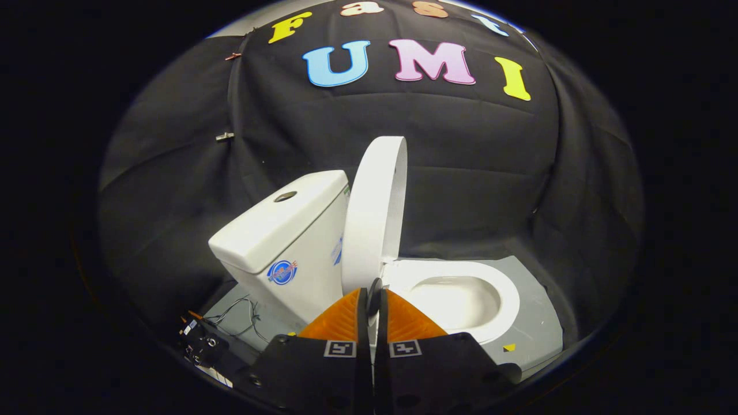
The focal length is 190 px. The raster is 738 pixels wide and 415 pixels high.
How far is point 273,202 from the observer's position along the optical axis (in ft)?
1.027

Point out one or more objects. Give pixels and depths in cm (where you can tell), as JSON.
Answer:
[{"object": "seat", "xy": [461, 276]}, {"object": "round flush button", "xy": [284, 196], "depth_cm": 33.7}, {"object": "grey floor plate", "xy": [536, 323]}, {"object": "open bowl", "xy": [458, 302]}, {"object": "white tank", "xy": [288, 237], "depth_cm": 25.2}]

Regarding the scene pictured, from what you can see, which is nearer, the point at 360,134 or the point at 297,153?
the point at 360,134

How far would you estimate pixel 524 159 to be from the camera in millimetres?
661

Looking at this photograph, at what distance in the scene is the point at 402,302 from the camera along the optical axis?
115mm

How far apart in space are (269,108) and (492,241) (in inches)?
58.92

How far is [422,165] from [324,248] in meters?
0.629

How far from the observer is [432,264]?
55.9cm

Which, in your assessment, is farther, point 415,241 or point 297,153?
point 415,241

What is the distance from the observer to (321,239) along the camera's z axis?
1.117ft

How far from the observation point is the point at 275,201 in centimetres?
31.9

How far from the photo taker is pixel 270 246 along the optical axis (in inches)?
8.62

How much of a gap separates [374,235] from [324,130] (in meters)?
0.815

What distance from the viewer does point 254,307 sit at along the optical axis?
770 mm

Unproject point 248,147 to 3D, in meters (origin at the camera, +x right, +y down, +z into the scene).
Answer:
(-0.738, -0.455, 0.858)

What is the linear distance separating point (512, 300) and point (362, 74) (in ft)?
3.516

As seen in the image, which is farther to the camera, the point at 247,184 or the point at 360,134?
the point at 247,184

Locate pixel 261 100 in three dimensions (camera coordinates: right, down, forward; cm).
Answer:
(-61.0, -71.2, 69.3)
